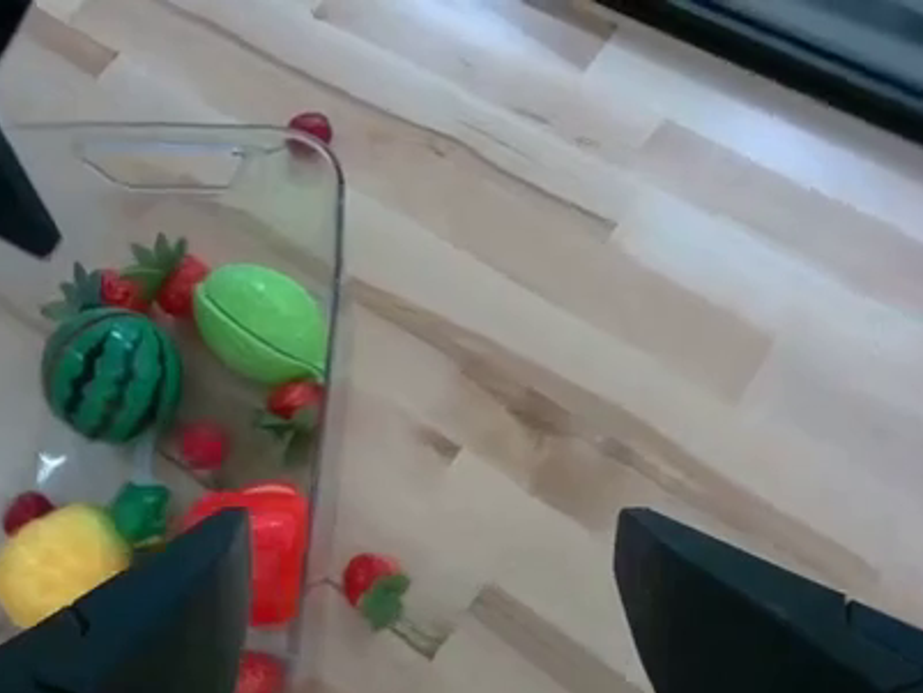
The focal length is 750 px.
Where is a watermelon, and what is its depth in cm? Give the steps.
Pixel: (113, 374)
Edge pixels: (44, 362), (179, 389)
Size in pixels = sqrt((179 - 44)^2 + (389 - 362)^2) = 138 px
True size: about 5.9 cm
Distance from the camera = focal length * true size / size in pixels = 750 * 5.9 / 138 = 32.1 cm
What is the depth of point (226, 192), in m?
0.42
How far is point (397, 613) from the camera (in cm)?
32.9
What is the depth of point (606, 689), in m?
0.31
